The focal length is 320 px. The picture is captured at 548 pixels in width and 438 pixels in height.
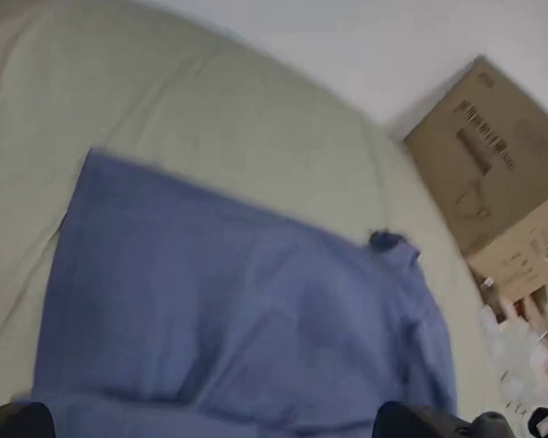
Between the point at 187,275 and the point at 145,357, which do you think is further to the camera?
the point at 187,275

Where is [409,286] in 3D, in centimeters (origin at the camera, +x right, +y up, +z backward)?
(23.9, -11.0, -53.0)

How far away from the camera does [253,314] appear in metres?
0.32

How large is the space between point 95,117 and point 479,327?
35.46 inches

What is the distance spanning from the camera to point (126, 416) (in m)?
0.19

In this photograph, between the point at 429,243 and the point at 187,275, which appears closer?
the point at 187,275

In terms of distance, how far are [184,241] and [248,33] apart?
874 mm

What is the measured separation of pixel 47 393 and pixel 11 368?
34mm

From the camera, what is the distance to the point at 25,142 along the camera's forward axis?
28.4cm

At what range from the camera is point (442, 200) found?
1020 millimetres

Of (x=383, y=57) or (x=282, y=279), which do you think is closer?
(x=282, y=279)

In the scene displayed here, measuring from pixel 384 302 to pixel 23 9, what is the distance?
0.92m

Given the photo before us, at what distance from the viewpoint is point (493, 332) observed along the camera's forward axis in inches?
26.59

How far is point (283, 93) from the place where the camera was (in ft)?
2.61

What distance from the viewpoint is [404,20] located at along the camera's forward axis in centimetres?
92.9

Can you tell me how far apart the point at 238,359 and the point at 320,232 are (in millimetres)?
252

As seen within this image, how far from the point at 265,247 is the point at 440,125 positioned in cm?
106.1

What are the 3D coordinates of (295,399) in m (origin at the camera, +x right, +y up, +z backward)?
(0.027, -0.173, -0.282)

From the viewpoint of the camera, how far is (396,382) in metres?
0.38

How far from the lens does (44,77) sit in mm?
367

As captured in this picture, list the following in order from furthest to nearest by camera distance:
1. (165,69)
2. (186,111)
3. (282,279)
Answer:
(165,69) → (186,111) → (282,279)

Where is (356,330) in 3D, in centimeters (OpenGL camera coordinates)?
(10.9, -13.7, -38.8)

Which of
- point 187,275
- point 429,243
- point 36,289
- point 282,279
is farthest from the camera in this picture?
point 429,243
